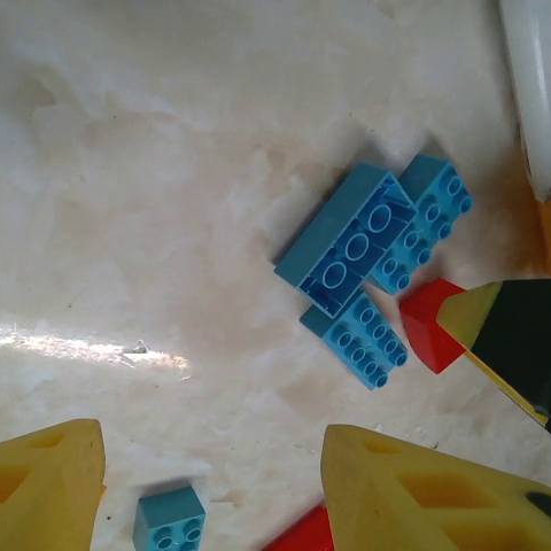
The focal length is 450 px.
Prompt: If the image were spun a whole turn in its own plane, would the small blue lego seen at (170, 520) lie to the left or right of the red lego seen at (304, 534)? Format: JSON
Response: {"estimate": "left"}

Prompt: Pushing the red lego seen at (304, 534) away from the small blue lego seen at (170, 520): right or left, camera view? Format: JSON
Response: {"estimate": "right"}

